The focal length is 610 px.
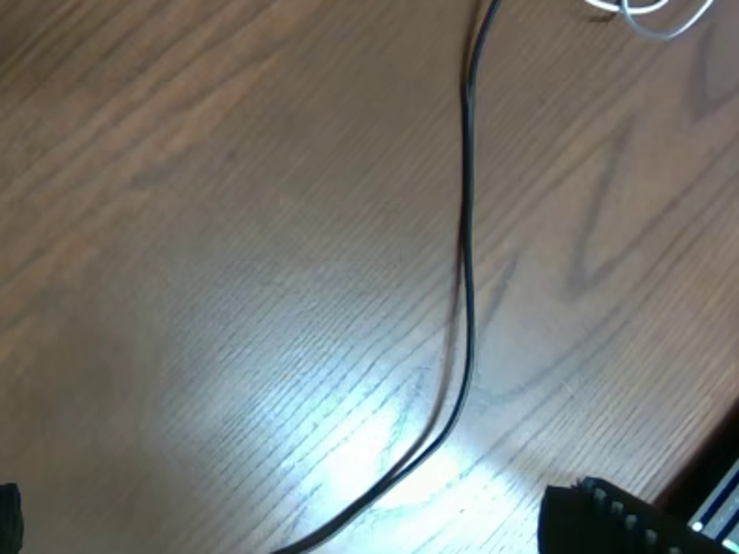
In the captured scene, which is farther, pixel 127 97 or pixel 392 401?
pixel 392 401

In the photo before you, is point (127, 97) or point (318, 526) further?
point (318, 526)

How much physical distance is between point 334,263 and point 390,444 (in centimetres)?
11.4

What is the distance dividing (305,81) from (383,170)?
0.065 meters

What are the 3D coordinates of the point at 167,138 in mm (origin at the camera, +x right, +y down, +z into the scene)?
(-105, -72, 306)

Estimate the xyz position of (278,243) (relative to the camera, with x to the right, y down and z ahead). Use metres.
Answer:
(-0.050, -0.018, 0.330)

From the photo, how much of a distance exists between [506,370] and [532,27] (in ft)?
0.670

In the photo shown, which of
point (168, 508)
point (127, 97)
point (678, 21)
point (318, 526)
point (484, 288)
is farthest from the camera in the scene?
point (678, 21)

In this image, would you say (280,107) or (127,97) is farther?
(280,107)

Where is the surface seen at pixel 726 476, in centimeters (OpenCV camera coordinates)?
(23.3, 13.2, 42.8)

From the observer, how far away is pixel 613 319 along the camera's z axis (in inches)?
16.16

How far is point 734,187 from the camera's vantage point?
1.429ft

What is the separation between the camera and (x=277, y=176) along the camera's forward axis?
328 mm

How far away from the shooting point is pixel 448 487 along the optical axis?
37.9cm

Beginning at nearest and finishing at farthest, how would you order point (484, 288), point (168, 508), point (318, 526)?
point (168, 508) → point (318, 526) → point (484, 288)

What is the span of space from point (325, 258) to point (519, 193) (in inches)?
4.97

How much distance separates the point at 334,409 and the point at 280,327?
0.058m

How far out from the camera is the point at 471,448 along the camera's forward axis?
382 millimetres

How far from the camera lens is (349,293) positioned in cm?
34.7

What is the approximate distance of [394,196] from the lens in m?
0.352

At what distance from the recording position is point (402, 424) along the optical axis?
1.195 feet

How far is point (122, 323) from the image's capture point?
304 mm

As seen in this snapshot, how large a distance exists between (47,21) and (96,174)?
77 millimetres
